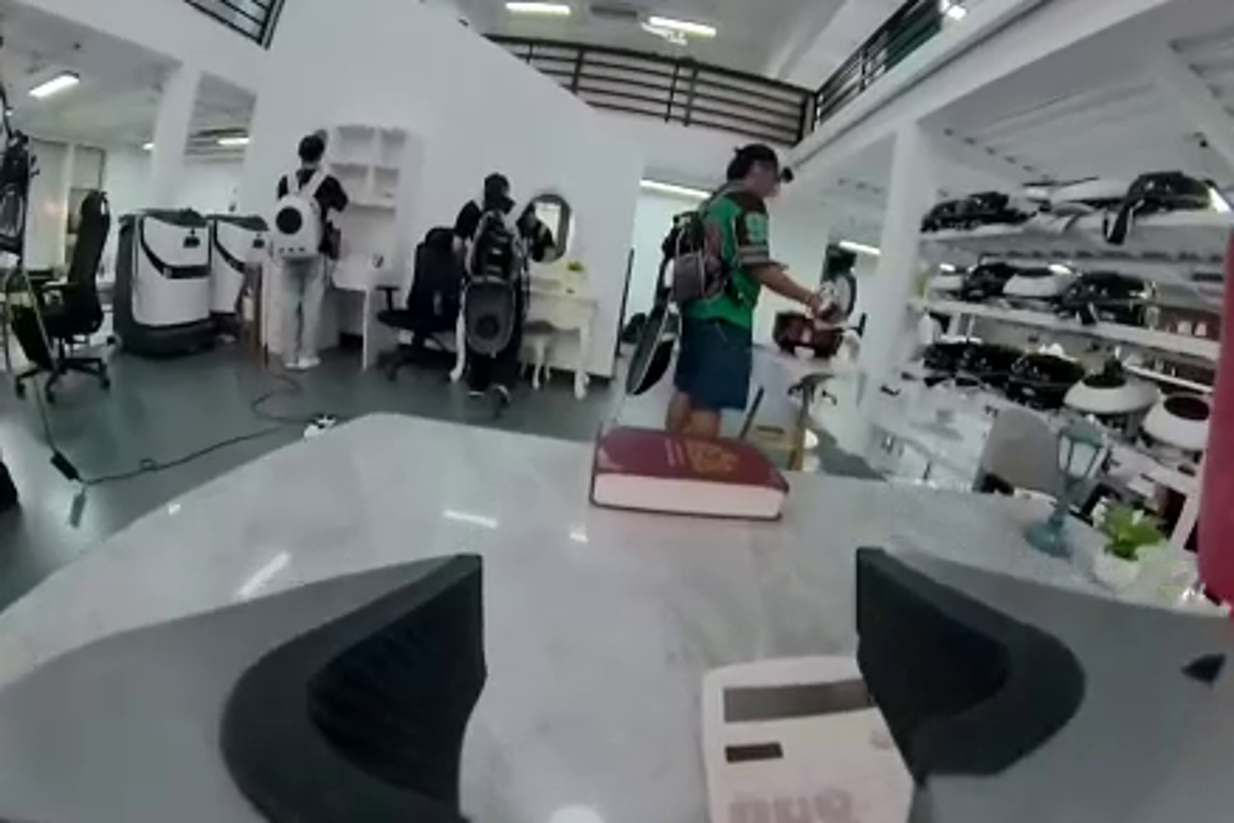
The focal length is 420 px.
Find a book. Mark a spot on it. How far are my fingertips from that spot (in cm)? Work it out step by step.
Where the fingertips would meet: at (704, 549), depth ≈ 11.0 cm
Book: at (686, 472), depth ≈ 46.6 cm
Forward = object depth - fingertip depth = 46.6 - 11.0 = 35.6 cm
Right of the fingertips ≈ 0.4 cm
Down from the fingertips ≈ 7.9 cm
Total distance = √(forward² + right² + down²) = √(35.6² + 0.4² + 7.9²) = 36.5 cm
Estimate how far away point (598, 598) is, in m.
0.305
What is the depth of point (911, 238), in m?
2.586
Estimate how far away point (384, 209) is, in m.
3.030
